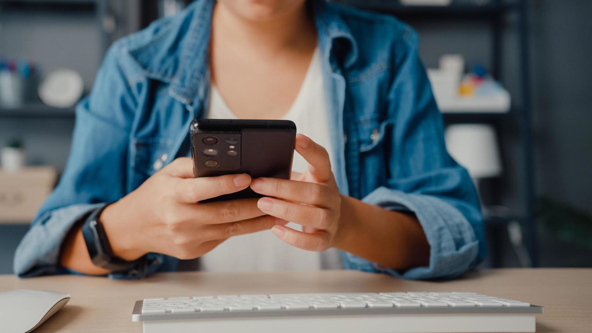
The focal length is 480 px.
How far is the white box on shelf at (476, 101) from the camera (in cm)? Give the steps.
Edges: (433, 93), (509, 93)
Real size ≈ 34.2 cm
Size in the image = 509 − 433 = 76 px
Depth = focal length × real size / size in the image = 480 × 34.2 / 76 = 216.0 cm
